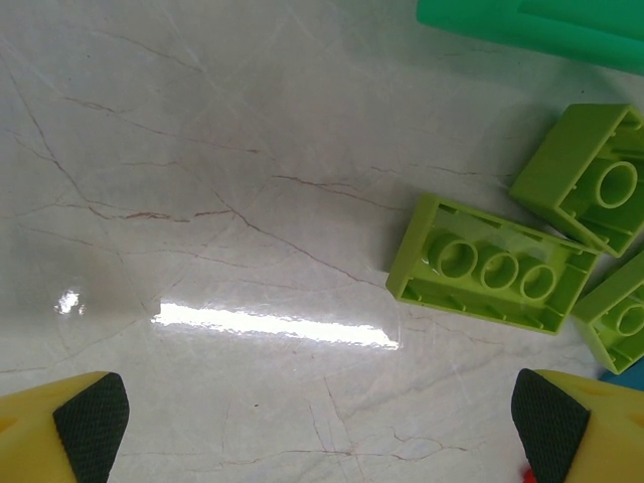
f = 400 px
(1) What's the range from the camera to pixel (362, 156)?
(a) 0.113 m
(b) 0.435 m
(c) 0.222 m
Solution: a
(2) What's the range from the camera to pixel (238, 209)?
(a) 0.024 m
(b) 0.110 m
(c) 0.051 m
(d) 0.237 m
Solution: b
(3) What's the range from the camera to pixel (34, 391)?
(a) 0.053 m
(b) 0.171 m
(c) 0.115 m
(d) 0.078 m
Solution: d
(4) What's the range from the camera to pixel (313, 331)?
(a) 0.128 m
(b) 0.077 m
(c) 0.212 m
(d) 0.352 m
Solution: a
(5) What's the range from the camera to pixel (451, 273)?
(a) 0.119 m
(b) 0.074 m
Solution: a
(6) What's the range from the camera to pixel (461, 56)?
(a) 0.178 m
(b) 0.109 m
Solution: b
